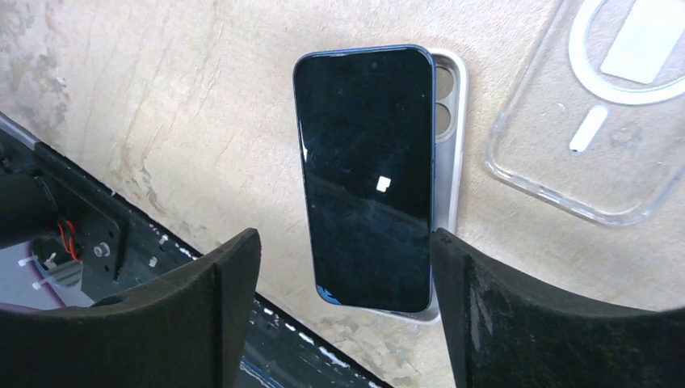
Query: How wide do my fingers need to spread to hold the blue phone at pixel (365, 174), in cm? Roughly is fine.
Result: 7 cm
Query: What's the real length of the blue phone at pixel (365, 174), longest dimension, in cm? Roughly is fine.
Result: 14 cm
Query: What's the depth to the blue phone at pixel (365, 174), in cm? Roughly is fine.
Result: 18 cm
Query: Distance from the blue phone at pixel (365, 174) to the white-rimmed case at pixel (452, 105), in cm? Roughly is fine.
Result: 6 cm
